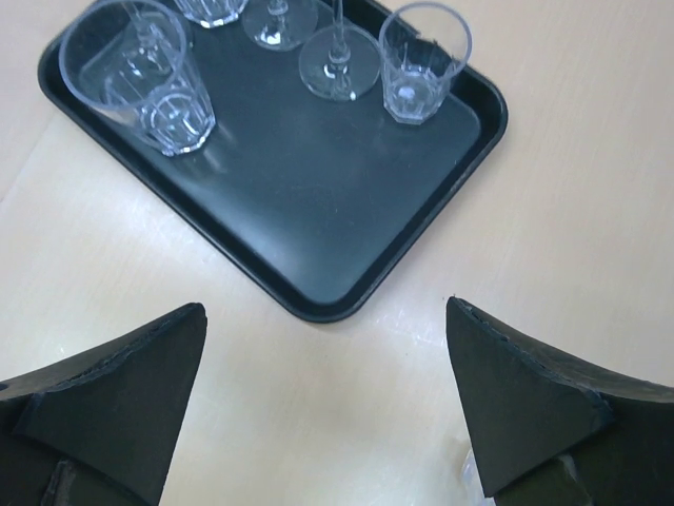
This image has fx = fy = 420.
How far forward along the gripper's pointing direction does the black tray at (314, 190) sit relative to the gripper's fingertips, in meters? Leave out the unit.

0.179

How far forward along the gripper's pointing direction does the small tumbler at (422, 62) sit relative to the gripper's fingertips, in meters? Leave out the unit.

0.255

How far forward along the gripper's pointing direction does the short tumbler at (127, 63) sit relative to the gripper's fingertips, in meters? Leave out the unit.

0.250

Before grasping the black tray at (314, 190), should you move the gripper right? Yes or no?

No

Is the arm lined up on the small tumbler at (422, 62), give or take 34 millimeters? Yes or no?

No

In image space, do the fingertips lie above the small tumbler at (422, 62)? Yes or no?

No

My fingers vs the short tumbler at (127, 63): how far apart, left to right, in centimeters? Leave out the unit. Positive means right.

-16.3

